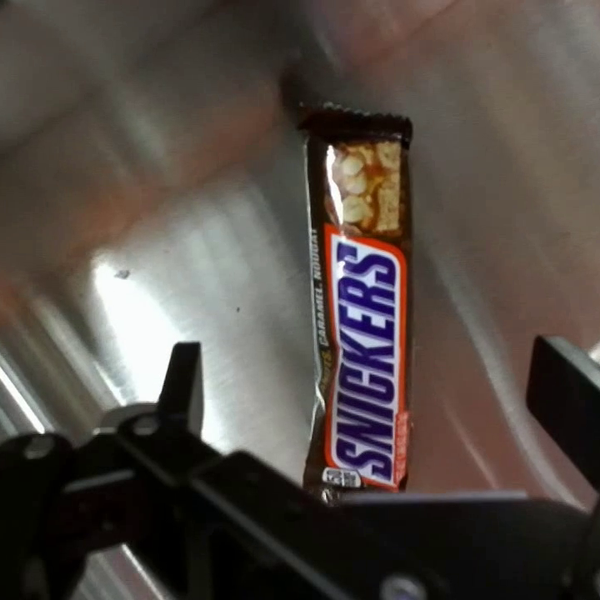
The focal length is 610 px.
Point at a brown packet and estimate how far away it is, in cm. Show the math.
Position in the image: (355, 140)
Edges: (313, 302), (410, 302)
Size in pixels = 410 - 313 = 97 px
Real size ≈ 2.9 cm
Depth = focal length · real size / size in pixels = 610 · 2.9 / 97 = 18.2 cm
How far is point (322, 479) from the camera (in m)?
0.199
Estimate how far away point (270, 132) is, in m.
0.198
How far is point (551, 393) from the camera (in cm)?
14.7
